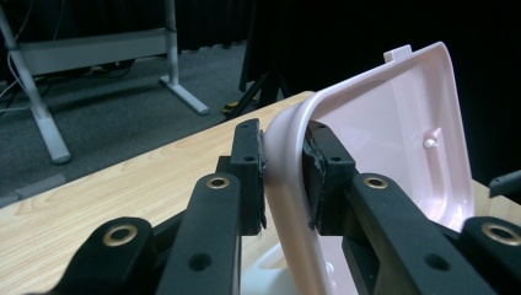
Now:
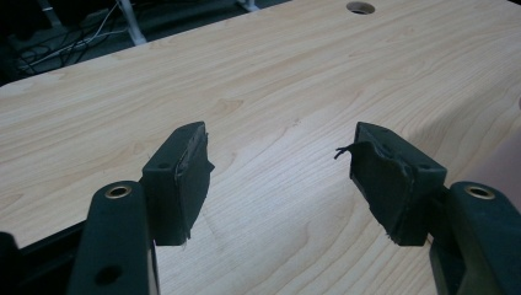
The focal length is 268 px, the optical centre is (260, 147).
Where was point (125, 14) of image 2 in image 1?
[28, 93]
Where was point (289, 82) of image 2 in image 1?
hidden
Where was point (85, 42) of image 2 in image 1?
out of view
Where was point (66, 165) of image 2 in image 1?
out of view
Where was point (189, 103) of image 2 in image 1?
out of view
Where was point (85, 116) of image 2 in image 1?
out of view
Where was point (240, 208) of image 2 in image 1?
out of view
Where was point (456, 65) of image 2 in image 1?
hidden
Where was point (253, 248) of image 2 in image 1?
out of view
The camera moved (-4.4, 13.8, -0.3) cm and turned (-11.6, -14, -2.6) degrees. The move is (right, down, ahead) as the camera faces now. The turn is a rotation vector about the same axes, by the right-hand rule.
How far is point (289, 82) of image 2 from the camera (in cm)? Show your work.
Match in image 1: hidden, so can't triangulate
Estimated depth ≈ 33.5 cm
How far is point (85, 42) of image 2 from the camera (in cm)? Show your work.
Match in image 1: out of view, so can't triangulate
Estimated depth ≈ 152.9 cm
